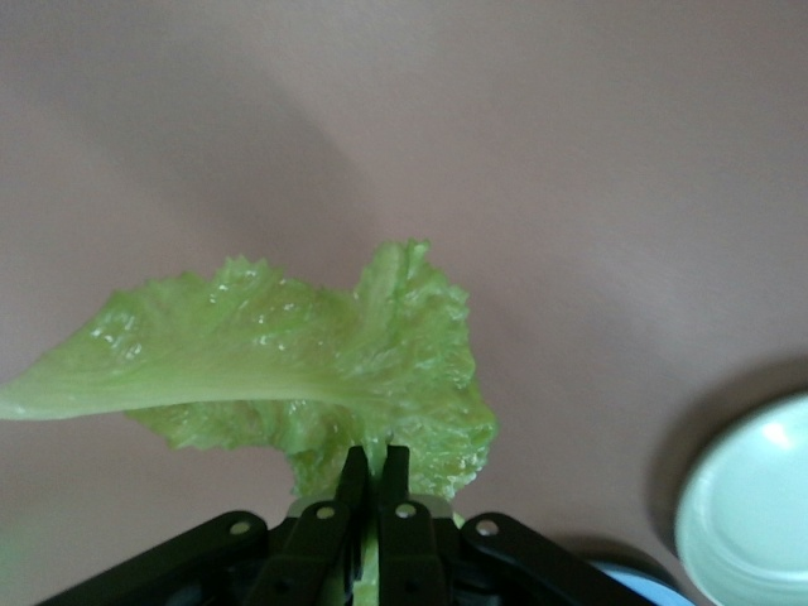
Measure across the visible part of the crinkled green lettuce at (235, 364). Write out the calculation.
Physical span ~ 12.9 cm
Opposite edges: (40, 359), (474, 371)
Apparent span = sqrt((474 - 40)**2 + (371 - 359)**2) = 434 px
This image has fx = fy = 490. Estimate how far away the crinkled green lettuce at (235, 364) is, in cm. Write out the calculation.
Distance = focal length * physical span / apparent span = 490 * 12.9 / 434 = 14.6 cm
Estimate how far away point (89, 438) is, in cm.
37.0
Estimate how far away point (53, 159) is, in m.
0.30
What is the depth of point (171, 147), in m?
0.29
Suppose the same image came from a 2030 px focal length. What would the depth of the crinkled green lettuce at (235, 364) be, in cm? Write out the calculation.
Distance = focal length * physical span / apparent span = 2030 * 12.9 / 434 = 60.3 cm
